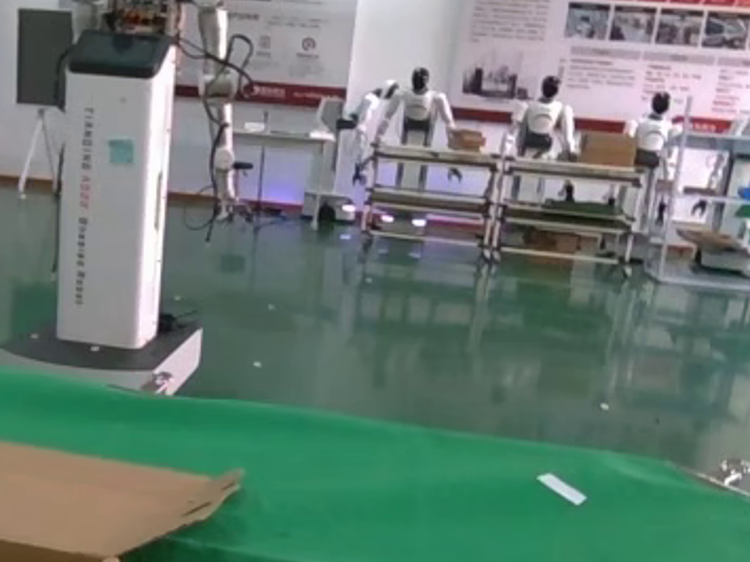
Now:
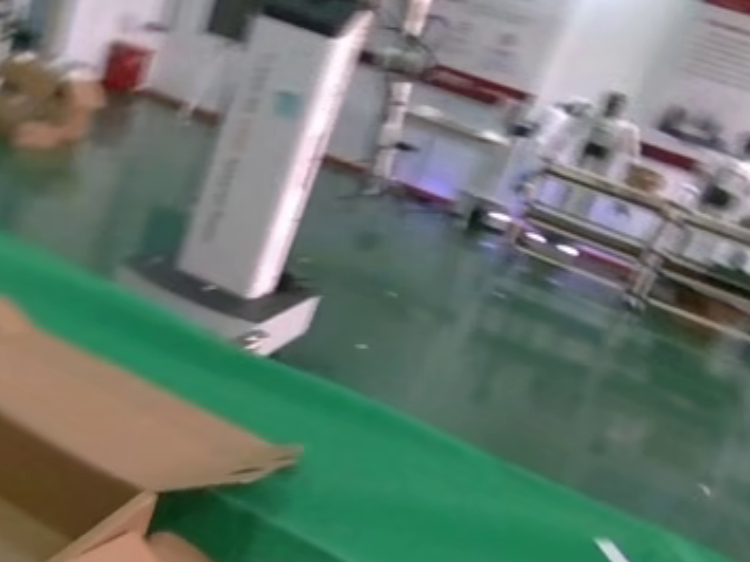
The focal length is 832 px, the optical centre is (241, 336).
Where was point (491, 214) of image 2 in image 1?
[338, 208]
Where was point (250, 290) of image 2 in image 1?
[135, 340]
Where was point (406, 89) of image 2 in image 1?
[227, 111]
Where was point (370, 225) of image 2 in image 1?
[229, 247]
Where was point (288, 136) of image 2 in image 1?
[130, 182]
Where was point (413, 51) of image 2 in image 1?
[224, 74]
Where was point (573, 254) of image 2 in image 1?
[423, 225]
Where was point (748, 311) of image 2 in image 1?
[590, 235]
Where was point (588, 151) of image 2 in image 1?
[408, 127]
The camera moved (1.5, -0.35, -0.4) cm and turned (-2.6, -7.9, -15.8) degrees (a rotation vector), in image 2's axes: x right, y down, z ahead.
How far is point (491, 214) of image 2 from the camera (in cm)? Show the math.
Same point in image 1: (338, 208)
Lens distortion: small
With the camera's turn undone = (338, 208) rotated by (2.6, 7.9, 15.8) degrees = (495, 214)
Parallax in x = 495 − 491 = 4 px, too small to triangulate
Estimated depth ≈ 594.5 cm
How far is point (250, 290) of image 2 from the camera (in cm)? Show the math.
Same point in image 1: (135, 340)
Lens distortion: small
With the camera's turn undone = (135, 340) rotated by (2.6, 7.9, 15.8) degrees = (257, 290)
Parallax in x = 257 − 250 = 7 px, too small to triangulate
Estimated depth ≈ 262.7 cm
